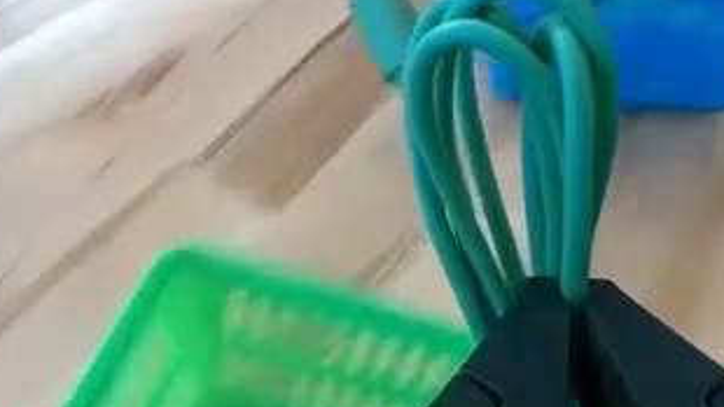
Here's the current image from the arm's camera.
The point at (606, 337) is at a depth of 3.2 in.
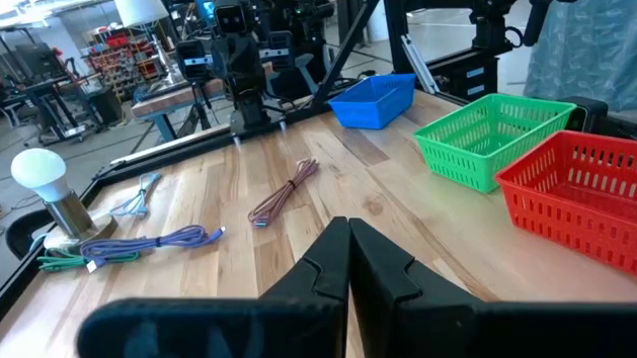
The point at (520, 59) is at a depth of 106.2 in.
